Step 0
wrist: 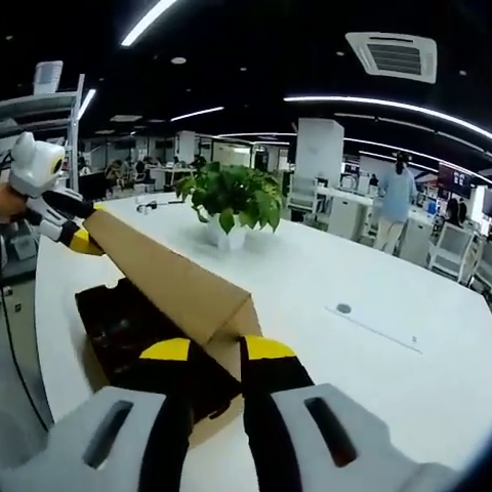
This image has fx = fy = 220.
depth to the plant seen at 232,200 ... 0.654m.
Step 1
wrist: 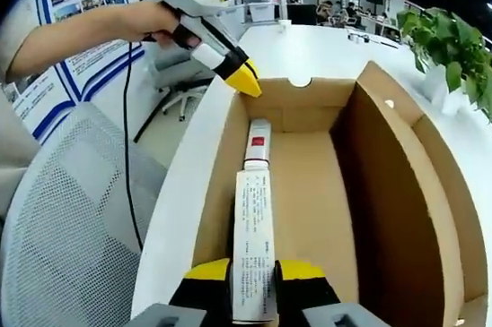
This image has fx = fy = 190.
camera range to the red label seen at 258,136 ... 0.231m.
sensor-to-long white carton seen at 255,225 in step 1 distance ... 0.127m.
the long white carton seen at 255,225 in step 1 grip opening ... 0.026m.
